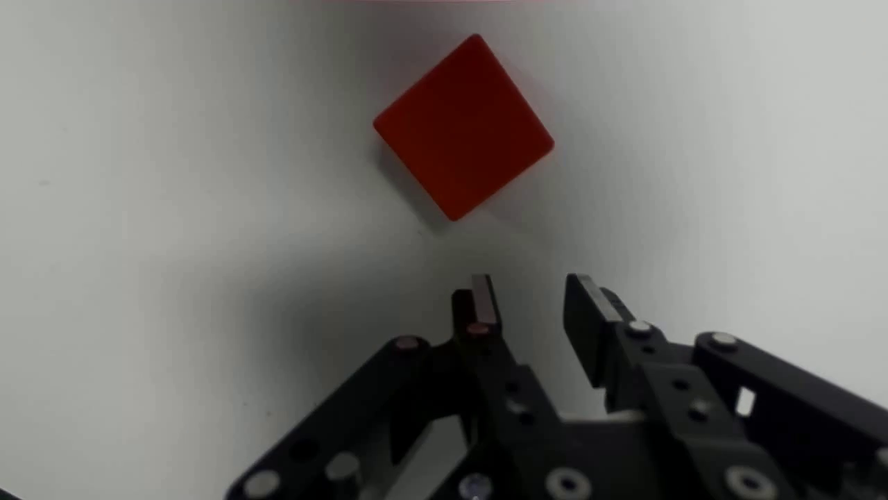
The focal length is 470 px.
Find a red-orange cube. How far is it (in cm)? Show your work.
Position in the image: (464, 128)
Opposite edges: (410, 173), (518, 87)
Apparent size = sqrt((518 - 410)^2 + (173 - 87)^2) = 138 px
Real size: about 5.0 cm
Depth = focal length * real size / apparent size = 470 * 5.0 / 138 = 17.0 cm
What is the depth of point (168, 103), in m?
0.220
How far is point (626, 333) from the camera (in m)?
0.122
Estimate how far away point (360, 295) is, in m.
0.254
